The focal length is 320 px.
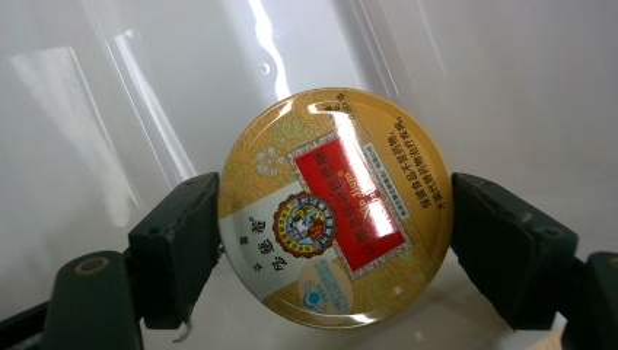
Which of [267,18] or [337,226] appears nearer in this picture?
[337,226]

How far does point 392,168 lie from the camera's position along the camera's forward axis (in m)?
0.09

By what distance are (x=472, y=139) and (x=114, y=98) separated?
0.22m

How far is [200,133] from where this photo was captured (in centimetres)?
17.9

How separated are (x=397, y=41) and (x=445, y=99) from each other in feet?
0.16

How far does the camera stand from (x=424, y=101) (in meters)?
0.21

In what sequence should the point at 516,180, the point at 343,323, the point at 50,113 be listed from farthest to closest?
1. the point at 516,180
2. the point at 50,113
3. the point at 343,323

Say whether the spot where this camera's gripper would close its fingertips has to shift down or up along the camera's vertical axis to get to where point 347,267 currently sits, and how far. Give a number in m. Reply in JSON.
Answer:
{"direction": "down", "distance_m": 0.019}

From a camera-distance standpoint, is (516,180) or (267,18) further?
(516,180)

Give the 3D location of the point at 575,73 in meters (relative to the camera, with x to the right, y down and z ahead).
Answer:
(0.195, -0.074, 0.230)

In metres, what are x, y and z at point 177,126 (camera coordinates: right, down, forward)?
(-0.073, -0.027, 0.177)

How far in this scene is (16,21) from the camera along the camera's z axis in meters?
0.16

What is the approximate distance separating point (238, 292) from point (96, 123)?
0.395ft

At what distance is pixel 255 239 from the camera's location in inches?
3.37

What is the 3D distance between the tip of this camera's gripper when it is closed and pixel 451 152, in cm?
13.0

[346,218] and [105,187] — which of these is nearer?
[346,218]

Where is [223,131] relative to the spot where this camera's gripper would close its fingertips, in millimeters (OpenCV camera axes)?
(-57, -31, 69)

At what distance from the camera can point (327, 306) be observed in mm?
86

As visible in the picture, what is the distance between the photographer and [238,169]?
0.281ft

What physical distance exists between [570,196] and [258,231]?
249mm

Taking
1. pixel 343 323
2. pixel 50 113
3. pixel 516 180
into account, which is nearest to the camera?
pixel 343 323

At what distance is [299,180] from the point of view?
0.09 m

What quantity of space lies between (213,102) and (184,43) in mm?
37

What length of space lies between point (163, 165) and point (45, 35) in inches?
3.49

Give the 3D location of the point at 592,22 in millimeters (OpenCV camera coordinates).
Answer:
(210, -112, 234)

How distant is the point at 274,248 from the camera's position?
3.37 inches

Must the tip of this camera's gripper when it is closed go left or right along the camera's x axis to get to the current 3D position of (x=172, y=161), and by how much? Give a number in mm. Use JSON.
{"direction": "left", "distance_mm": 84}
